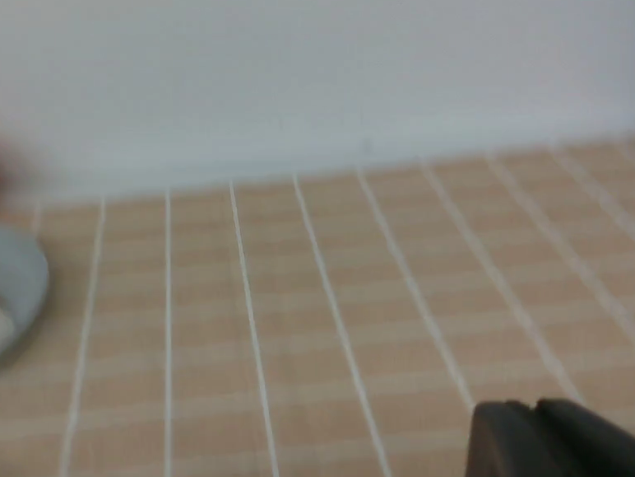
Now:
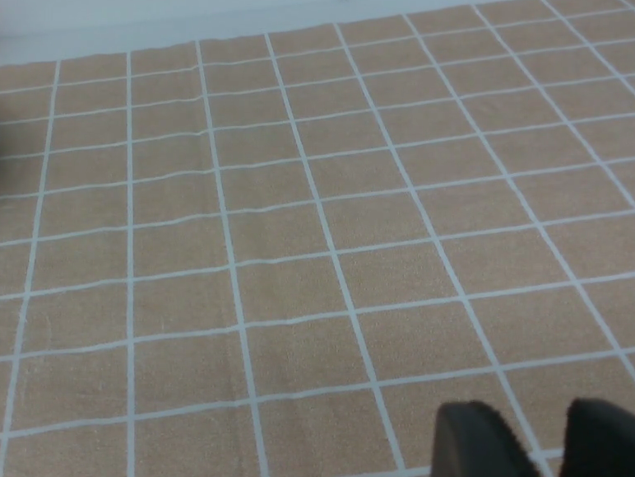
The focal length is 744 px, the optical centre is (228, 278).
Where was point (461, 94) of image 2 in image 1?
[478, 234]
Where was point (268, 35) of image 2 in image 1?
[296, 179]
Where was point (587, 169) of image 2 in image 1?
[596, 307]
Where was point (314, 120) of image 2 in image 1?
[339, 258]
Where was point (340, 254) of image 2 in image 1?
[364, 381]
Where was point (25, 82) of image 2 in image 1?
[73, 221]
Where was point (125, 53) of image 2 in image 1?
[164, 195]
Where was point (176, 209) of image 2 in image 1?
[211, 340]
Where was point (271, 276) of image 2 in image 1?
[300, 405]
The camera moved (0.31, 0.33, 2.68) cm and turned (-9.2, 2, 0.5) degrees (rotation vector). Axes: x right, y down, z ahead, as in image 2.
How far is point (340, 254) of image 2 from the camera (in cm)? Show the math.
Same point in image 1: (364, 381)
Lens distortion: small
Corrected for the turn = (364, 381) rotated by (9.2, -2, -0.5) degrees = (337, 260)
Shift in y = 260 - 254 = 6 px, too small to triangulate
Estimated depth ~ 33.6 cm
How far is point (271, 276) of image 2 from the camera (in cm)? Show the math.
Same point in image 1: (300, 405)
Lens distortion: small
Corrected for the turn = (300, 405) rotated by (9.2, -2, -0.5) degrees = (274, 284)
Shift in y = 284 - 276 = 8 px, too small to triangulate
Estimated depth ~ 33.0 cm
